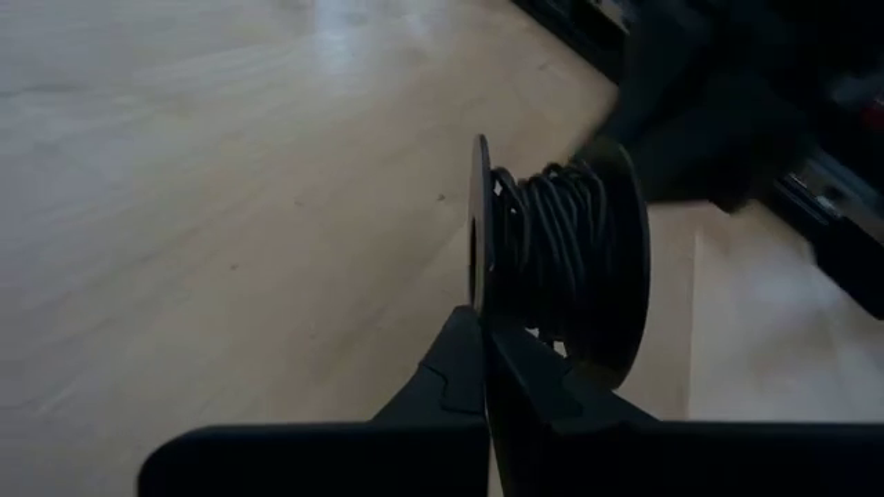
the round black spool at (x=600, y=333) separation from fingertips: 0.031 m
